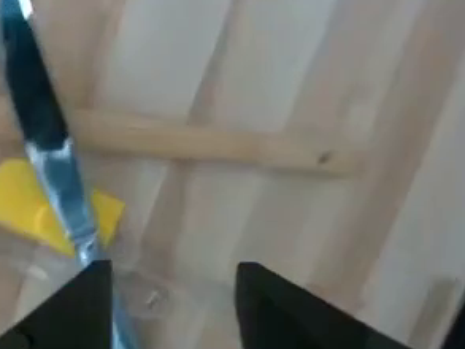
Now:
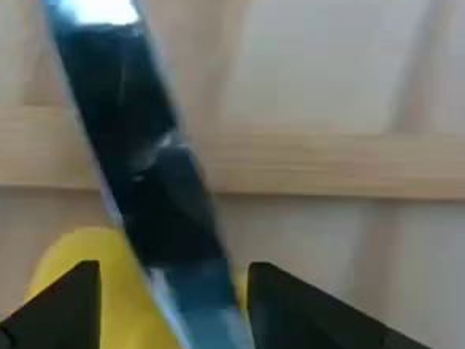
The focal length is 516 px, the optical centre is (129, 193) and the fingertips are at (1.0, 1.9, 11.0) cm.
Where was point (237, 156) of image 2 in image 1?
[100, 129]
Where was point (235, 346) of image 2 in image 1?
[86, 220]
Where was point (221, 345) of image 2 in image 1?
[79, 218]
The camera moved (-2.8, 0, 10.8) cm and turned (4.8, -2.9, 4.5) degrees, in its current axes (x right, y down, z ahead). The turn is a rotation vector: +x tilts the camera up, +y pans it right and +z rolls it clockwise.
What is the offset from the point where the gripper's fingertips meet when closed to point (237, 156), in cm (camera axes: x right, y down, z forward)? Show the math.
In image 1: (100, 129)
Lens distortion: small
Without the rotation = (100, 129) rotated by (-4.8, 2.9, -4.5) degrees = (123, 174)
Parallax in x = 123 - 237 = -114 px
Pixels from centre = 123 - 129 = -6 px
Depth = (focal length · move right - pixels from centre · move ahead) / parallax = (516 · (-2.8) - (-6) · 10.8) / (-114) = (-1444.8 - (-64.8)) / (-114) = -1380 / (-114) = 12.1 cm
Right of the camera = (x - centre x) · depth / focal length = (237 - 129) · 12.1 / 516 = 2.5 cm
Down from the camera = (y - centre y) · depth / focal length = (156 - 193) · 12.1 / 516 = -0.9 cm
From the fingertips = (right, down, depth) - fingertips = (2.5, -0.9, 12.1) - (1.0, 1.9, 11.0) = (1.5, -2.8, 1.1) cm
Is that point where the fingertips would close? no
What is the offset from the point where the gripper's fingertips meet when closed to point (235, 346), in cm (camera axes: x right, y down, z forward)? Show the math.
In image 1: (86, 220)
Lens distortion: small
Without the rotation = (86, 220) rotated by (-4.8, 2.9, -4.5) degrees = (116, 266)
Parallax in x = 116 - 235 = -119 px
Pixels from centre = 116 - 129 = -13 px
Depth = (focal length · move right - pixels from centre · move ahead) / parallax = (516 · (-2.8) - (-13) · 10.8) / (-119) = (-1444.8 - (-140.4)) / (-119) = -1304.4 / (-119) = 11.0 cm
Right of the camera = (x - centre x) · depth / focal length = (235 - 129) · 11.0 / 516 = 2.3 cm
Down from the camera = (y - centre y) · depth / focal length = (346 - 193) · 11.0 / 516 = 3.3 cm
From the fingertips = (right, down, depth) - fingertips = (2.3, 3.3, 11.0) - (1.0, 1.9, 11.0) = (1.3, 1.4, 0.0) cm
Is that point where the fingertips would close? maybe
